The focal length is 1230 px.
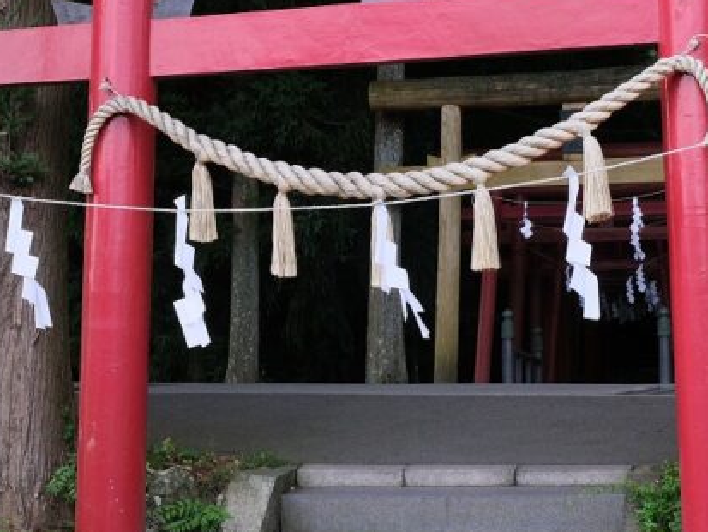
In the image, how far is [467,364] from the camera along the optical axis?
673 inches

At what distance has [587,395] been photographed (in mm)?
8509

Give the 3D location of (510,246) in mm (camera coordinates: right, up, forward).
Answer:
(1866, 235, 14604)

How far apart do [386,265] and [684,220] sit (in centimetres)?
141

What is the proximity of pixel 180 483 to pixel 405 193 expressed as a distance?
3.04m

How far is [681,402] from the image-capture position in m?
5.64

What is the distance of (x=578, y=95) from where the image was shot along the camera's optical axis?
1121cm

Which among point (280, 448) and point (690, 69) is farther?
point (280, 448)

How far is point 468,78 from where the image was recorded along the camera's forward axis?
11.6 metres

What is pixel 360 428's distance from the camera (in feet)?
27.9

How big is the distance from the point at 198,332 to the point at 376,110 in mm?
6514

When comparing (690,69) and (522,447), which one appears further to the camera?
(522,447)

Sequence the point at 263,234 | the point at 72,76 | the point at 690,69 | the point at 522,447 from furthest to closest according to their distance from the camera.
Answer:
1. the point at 263,234
2. the point at 522,447
3. the point at 72,76
4. the point at 690,69

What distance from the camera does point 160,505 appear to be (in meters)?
7.52

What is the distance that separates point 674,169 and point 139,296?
9.12 ft

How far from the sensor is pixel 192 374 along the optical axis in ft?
43.6

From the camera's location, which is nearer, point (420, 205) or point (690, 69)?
point (690, 69)

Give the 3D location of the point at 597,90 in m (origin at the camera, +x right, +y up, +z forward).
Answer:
(2.24, 1.61, 11.20)

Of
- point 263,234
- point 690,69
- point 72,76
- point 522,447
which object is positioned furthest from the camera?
point 263,234

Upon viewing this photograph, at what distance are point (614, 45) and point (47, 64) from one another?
301cm

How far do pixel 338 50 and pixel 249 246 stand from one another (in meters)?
5.72

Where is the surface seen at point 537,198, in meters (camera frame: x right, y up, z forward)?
(2.01, 0.74, 13.40)

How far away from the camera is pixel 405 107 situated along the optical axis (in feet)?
38.2
